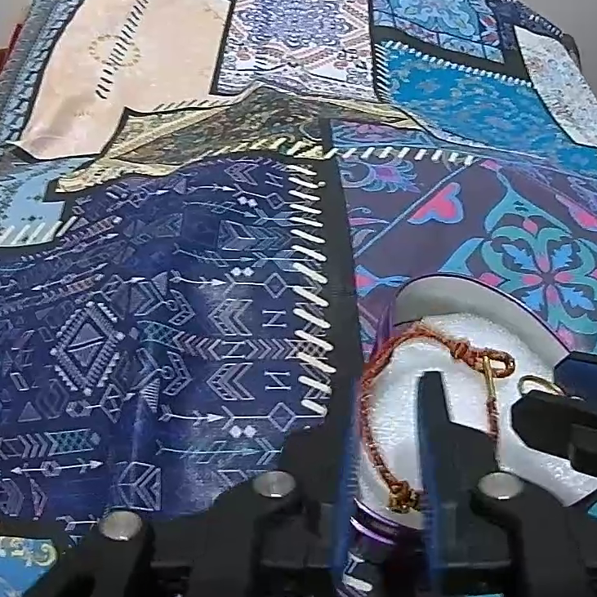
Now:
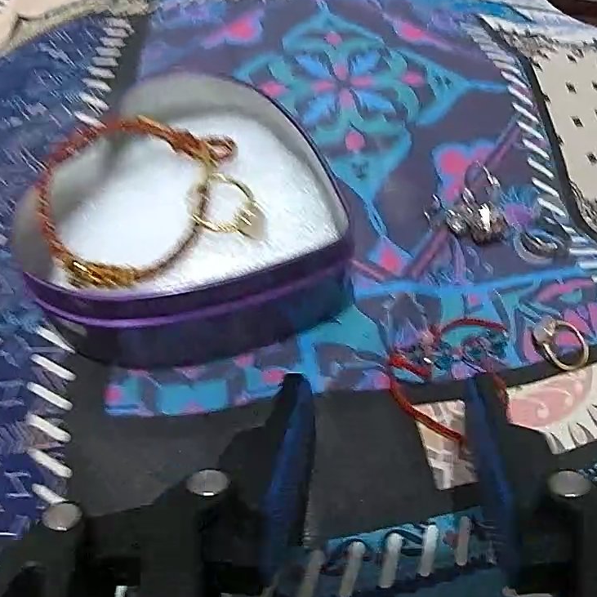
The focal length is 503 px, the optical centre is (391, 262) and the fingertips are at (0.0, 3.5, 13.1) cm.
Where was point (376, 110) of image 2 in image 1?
[579, 308]
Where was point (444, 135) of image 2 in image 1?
out of view
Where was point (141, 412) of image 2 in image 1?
out of view
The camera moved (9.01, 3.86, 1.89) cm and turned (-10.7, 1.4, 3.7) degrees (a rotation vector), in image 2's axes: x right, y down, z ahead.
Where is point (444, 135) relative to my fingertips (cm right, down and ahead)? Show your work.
In image 1: out of view, so can't triangulate
Depth by eye ~ 21.5 cm
Right of the camera ~ 2.3 cm
Down from the camera ~ -5.6 cm
Offset = (right, down, depth) - fingertips = (2.3, -5.6, 21.5) - (0.0, 3.5, 13.1) = (2.3, -9.1, 8.4) cm
Would closing now pinch that exact spot? no
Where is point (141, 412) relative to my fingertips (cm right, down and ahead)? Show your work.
In image 1: out of view, so can't triangulate
Depth by eye ~ 12.1 cm
Right of the camera ~ -6.8 cm
Down from the camera ~ 4.1 cm
Offset = (right, down, depth) - fingertips = (-6.8, 4.1, 12.1) - (0.0, 3.5, 13.1) = (-6.8, 0.6, -1.0) cm
Would closing now pinch that exact spot? no
